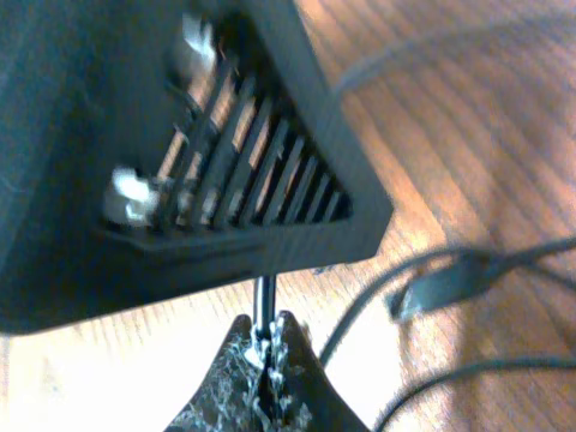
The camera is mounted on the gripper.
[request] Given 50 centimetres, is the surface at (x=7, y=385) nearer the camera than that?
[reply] Yes
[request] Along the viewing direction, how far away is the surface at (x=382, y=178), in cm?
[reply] About 18.6 centimetres from the camera.
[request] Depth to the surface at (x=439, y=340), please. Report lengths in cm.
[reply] The depth is 16.0 centimetres.
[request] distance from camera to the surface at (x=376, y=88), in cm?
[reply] I'd say 20.0 centimetres.
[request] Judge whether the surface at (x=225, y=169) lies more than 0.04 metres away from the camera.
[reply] Yes
